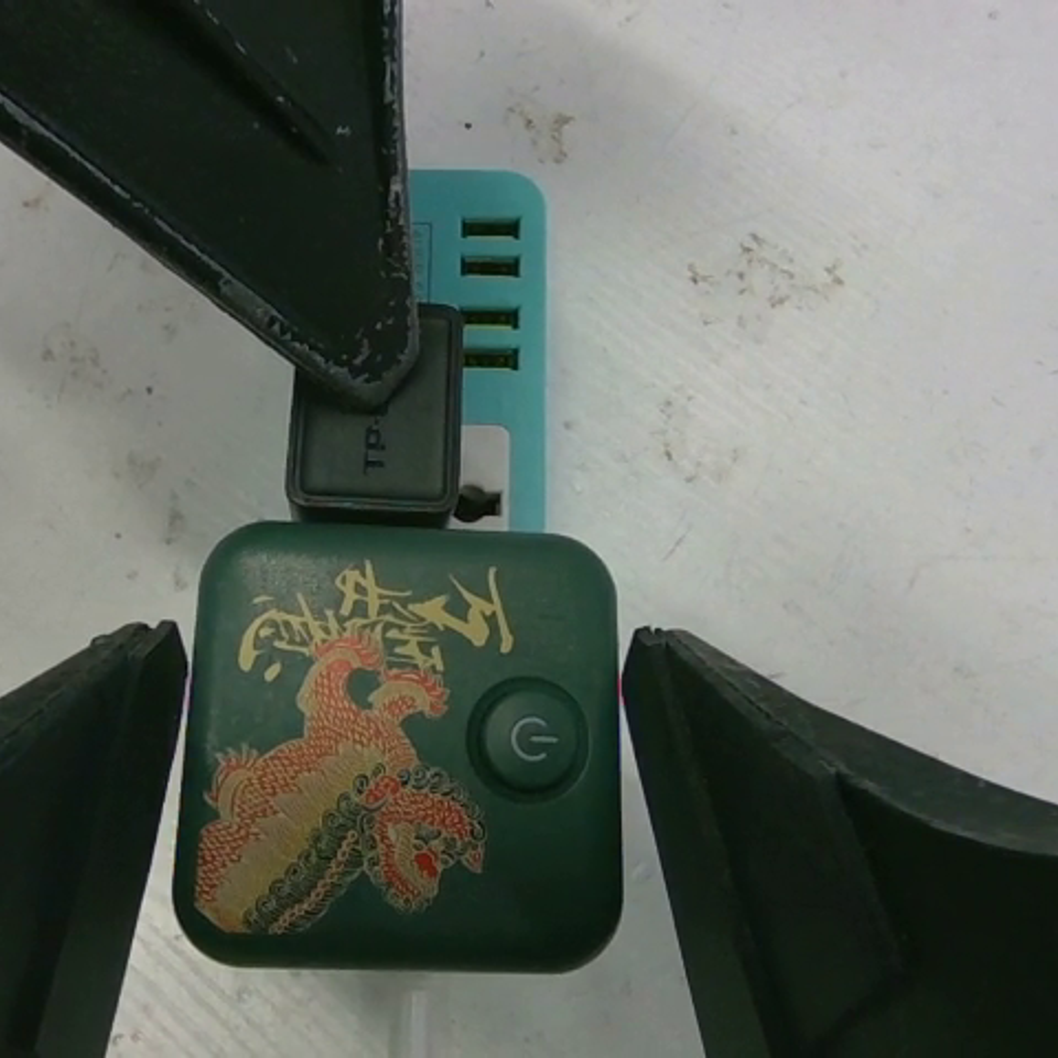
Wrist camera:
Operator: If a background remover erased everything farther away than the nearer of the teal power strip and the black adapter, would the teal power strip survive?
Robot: no
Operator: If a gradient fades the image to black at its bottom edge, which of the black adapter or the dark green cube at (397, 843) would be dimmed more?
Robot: the dark green cube
